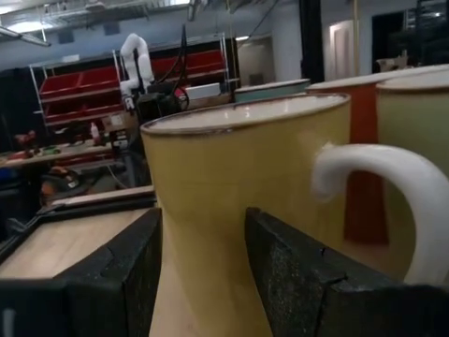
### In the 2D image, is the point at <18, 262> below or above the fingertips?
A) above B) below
B

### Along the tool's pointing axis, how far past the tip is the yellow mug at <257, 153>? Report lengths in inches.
0.5 in

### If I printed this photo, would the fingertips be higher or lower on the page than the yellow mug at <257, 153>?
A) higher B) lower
B

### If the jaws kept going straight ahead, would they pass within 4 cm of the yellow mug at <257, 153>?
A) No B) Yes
B

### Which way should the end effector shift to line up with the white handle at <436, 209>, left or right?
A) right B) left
A

